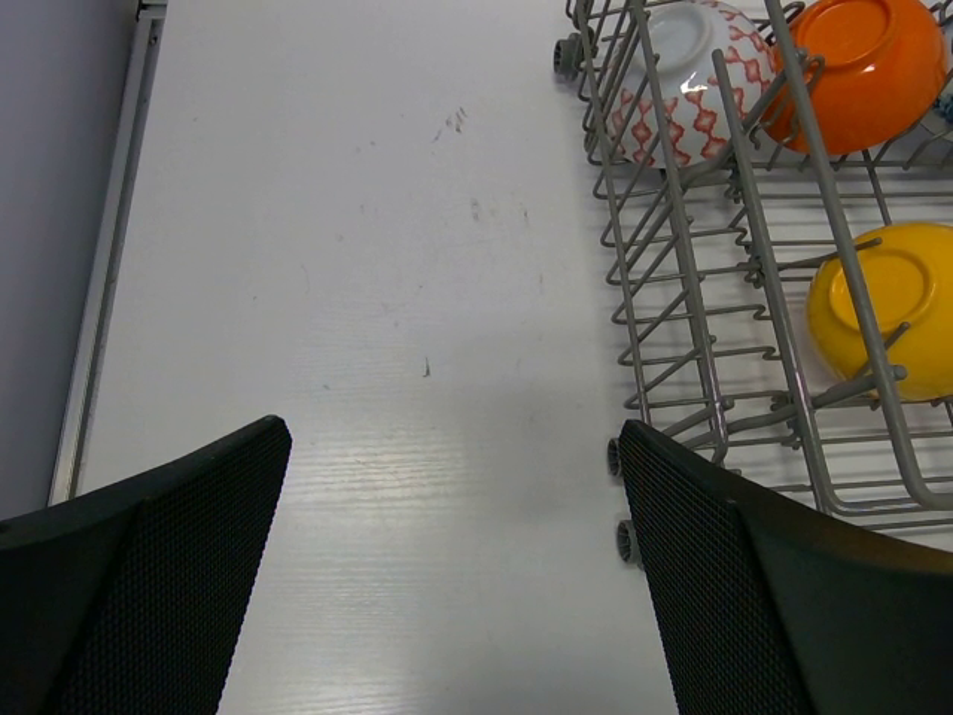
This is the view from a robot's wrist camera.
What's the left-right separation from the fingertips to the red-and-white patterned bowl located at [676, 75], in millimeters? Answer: 129 mm to the right, approximately.
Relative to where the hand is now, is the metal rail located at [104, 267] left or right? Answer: Left, that's it.
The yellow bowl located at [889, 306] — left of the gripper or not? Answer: nope
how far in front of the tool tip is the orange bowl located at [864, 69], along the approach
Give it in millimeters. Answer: 299 mm more.
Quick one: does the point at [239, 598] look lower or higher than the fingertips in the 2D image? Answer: The point at [239, 598] is lower in the 2D image.
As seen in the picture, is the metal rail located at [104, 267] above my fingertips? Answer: Yep.
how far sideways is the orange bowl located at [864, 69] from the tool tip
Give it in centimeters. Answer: 25.0 cm to the right.
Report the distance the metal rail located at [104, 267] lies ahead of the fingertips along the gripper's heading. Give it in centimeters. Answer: 23.9 cm along the approach axis.
